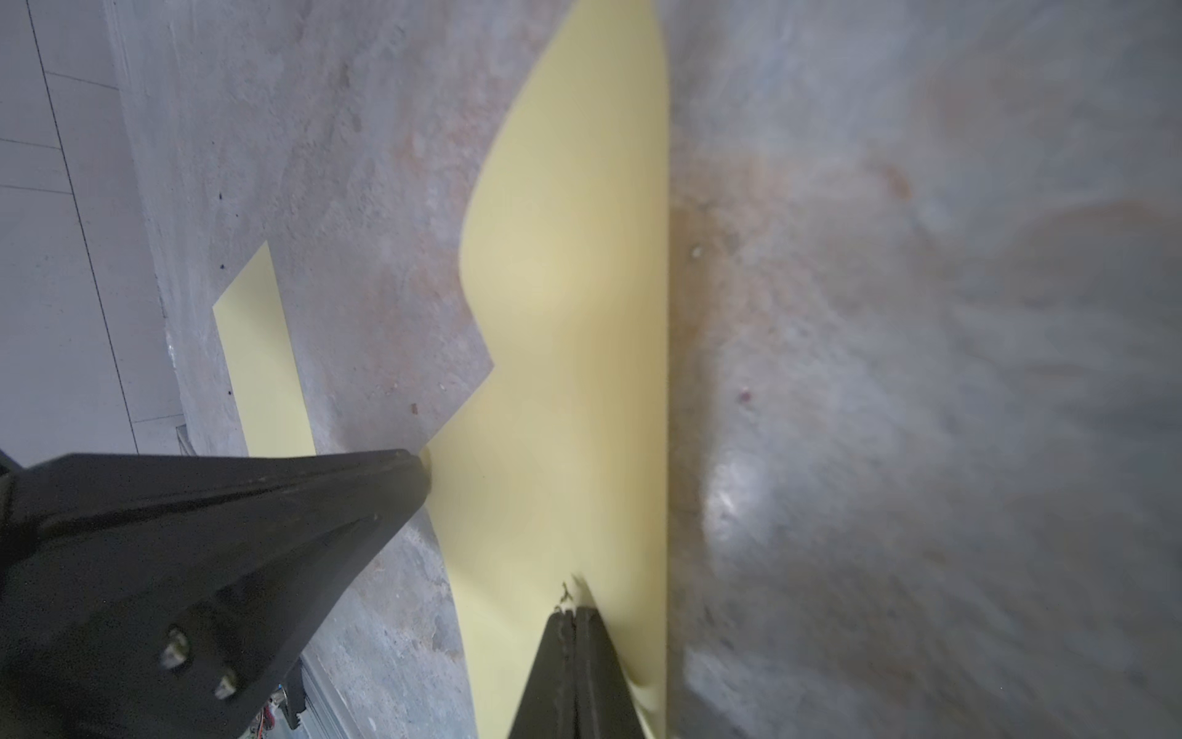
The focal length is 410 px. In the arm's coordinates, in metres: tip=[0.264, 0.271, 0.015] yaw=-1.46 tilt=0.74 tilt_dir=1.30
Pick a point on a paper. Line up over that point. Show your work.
Paper: at (548, 455)
Where the gripper would land: (589, 615)
Gap right in the picture ≈ -0.011 m
Gap up in the picture ≈ 0.035 m
Picture right, in the arm's axes = (cos(yaw), sin(yaw)) = (cos(-1.46), sin(-1.46)) = (0.111, -0.994)
Picture up, in the arm's axes = (-sin(yaw), cos(yaw)) = (0.994, 0.111)
Move = gap right × picture right + gap up × picture up = -0.011 × (0.111, -0.994) + 0.035 × (0.994, 0.111) = (0.034, 0.015) m
Goal = tip + move = (0.264, 0.271) + (0.034, 0.015) = (0.298, 0.286) m
Length of the move = √(0.034² + 0.015²) = 0.037 m
Already lined up (within 0.02 m)? 0.037 ≥ 0.02, so no
